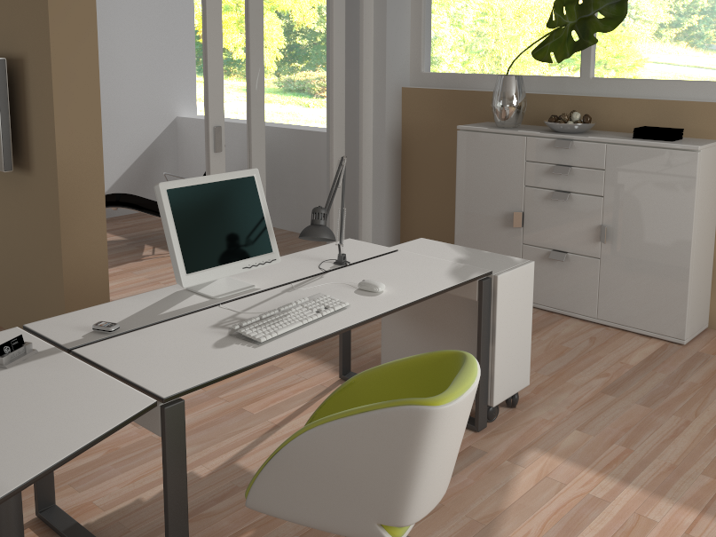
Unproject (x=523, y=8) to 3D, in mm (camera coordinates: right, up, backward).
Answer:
(1100, 1722, -5031)

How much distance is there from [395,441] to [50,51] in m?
2.75

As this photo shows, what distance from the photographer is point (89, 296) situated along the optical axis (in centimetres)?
408

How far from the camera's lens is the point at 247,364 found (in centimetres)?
232

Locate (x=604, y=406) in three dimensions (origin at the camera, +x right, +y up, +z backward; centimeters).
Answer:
(111, -62, -365)

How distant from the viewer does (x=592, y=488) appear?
3.01 m

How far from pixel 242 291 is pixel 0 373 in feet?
3.07

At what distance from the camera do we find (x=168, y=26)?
7340mm

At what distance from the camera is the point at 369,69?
5577 millimetres

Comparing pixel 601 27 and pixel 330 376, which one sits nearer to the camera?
pixel 330 376

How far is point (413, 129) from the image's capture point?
5.72 meters

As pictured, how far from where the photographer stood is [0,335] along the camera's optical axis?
253 centimetres

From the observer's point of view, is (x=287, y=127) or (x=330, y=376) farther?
(x=287, y=127)

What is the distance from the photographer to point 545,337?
4457mm

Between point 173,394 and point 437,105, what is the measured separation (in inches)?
152

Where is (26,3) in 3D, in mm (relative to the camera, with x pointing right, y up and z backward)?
(-1641, 1299, -3713)

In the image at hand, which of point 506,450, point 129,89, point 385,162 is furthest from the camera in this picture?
point 129,89

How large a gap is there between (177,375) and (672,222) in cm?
301

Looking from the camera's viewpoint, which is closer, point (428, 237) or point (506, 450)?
point (506, 450)

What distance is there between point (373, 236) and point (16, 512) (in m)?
4.06

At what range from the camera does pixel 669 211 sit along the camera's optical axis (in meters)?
4.22

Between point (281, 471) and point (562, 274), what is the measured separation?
122 inches

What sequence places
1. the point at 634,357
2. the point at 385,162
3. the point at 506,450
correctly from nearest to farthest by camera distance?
the point at 506,450, the point at 634,357, the point at 385,162
